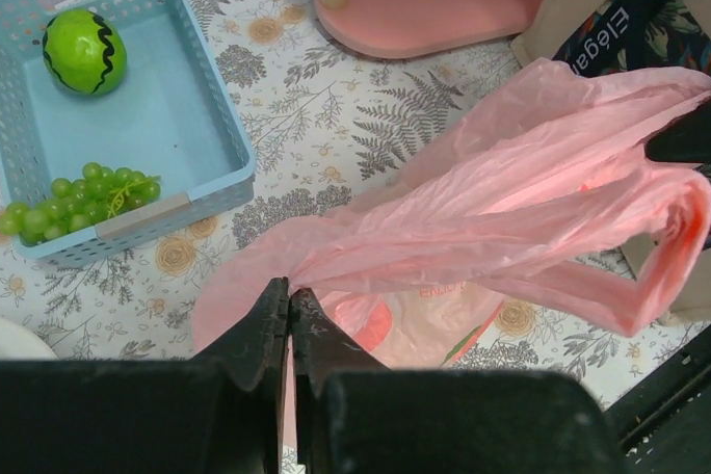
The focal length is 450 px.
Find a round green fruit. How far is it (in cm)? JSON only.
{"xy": [83, 48], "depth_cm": 43.5}
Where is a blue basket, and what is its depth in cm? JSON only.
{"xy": [159, 128], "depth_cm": 48.4}
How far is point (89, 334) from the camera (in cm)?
41.5
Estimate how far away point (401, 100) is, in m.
0.494
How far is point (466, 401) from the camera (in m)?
0.032
